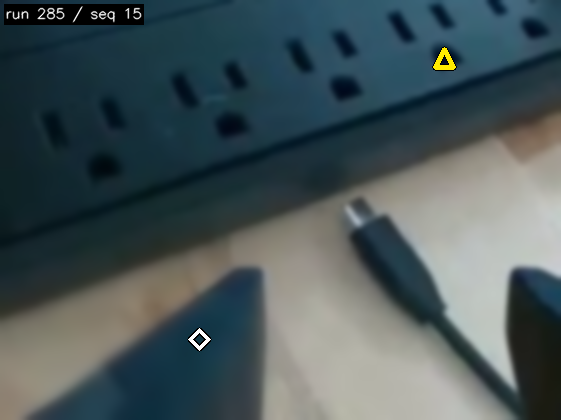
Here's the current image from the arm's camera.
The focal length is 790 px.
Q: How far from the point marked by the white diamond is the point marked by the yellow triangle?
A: That's roughly 0.154 metres.
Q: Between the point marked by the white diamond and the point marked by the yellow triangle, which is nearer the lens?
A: The point marked by the white diamond is closest.
